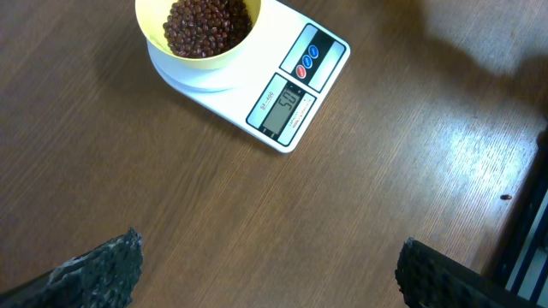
left/right shift for the scale at (x=282, y=94) ... Right: 0.01 m
fingertips to the scale at (x=282, y=94) along approach axis ... 0.24 m
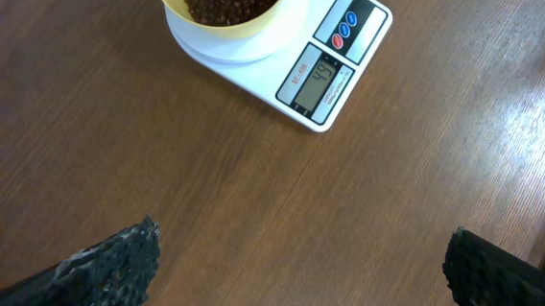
fingertips to the scale at (x=330, y=70) along approach axis ... 0.24 m
